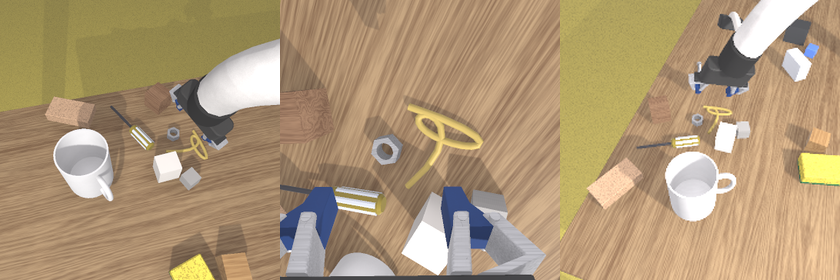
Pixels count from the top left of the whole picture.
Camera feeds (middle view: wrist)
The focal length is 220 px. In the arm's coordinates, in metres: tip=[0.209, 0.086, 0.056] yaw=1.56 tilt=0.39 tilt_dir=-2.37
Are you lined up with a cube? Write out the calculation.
Cube: at (294, 115)
Spot straight below the gripper: (423, 146)
Error right in the picture ≈ -0.103 m
Error up in the picture ≈ 0.032 m
Picture right, in the arm's axes = (cos(yaw), sin(yaw)) = (cos(1.56), sin(1.56)) = (0.011, 1.000)
Picture up, in the arm's axes = (-sin(yaw), cos(yaw)) = (-1.000, 0.011)
Move = error right * picture right + error up * picture up = -0.103 * (0.011, 1.000) + 0.032 * (-1.000, 0.011) = (-0.033, -0.103) m
Target = tip + move = (0.209, 0.086) + (-0.033, -0.103) = (0.176, -0.017) m
Length of the move = sqrt((-0.033)^2 + (-0.103)^2) = 0.108 m
Lined up (within 0.02 m)? 0.108 >= 0.02, so no
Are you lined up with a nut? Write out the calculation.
Nut: at (381, 154)
Spot straight below the gripper: (423, 146)
Error right in the picture ≈ -0.041 m
Error up in the picture ≈ -0.010 m
Picture right, in the arm's axes = (cos(yaw), sin(yaw)) = (cos(1.56), sin(1.56)) = (0.011, 1.000)
Picture up, in the arm's axes = (-sin(yaw), cos(yaw)) = (-1.000, 0.011)
Move = error right * picture right + error up * picture up = -0.041 * (0.011, 1.000) + (-0.010) * (-1.000, 0.011) = (0.010, -0.041) m
Target = tip + move = (0.209, 0.086) + (0.010, -0.041) = (0.219, 0.045) m
Length of the move = sqrt(0.010^2 + (-0.041)^2) = 0.042 m
Lined up (within 0.02 m)? 0.042 >= 0.02, so no
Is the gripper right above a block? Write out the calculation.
Block: at (428, 237)
Spot straight below the gripper: (423, 146)
Error right in the picture ≈ 0.017 m
Error up in the picture ≈ -0.065 m
Picture right, in the arm's axes = (cos(yaw), sin(yaw)) = (cos(1.56), sin(1.56)) = (0.011, 1.000)
Picture up, in the arm's axes = (-sin(yaw), cos(yaw)) = (-1.000, 0.011)
Move = error right * picture right + error up * picture up = 0.017 * (0.011, 1.000) + (-0.065) * (-1.000, 0.011) = (0.065, 0.016) m
Target = tip + move = (0.209, 0.086) + (0.065, 0.016) = (0.274, 0.102) m
Length of the move = sqrt(0.065^2 + 0.016^2) = 0.067 m
Lined up (within 0.02 m)? 0.067 >= 0.02, so no
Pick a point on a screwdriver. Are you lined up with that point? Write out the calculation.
Screwdriver: at (351, 198)
Spot straight below the gripper: (423, 146)
Error right in the picture ≈ -0.071 m
Error up in the picture ≈ -0.060 m
Picture right, in the arm's axes = (cos(yaw), sin(yaw)) = (cos(1.56), sin(1.56)) = (0.011, 1.000)
Picture up, in the arm's axes = (-sin(yaw), cos(yaw)) = (-1.000, 0.011)
Move = error right * picture right + error up * picture up = -0.071 * (0.011, 1.000) + (-0.060) * (-1.000, 0.011) = (0.059, -0.072) m
Target = tip + move = (0.209, 0.086) + (0.059, -0.072) = (0.268, 0.014) m
Length of the move = sqrt(0.059^2 + (-0.072)^2) = 0.093 m
Lined up (within 0.02 m)? 0.093 >= 0.02, so no
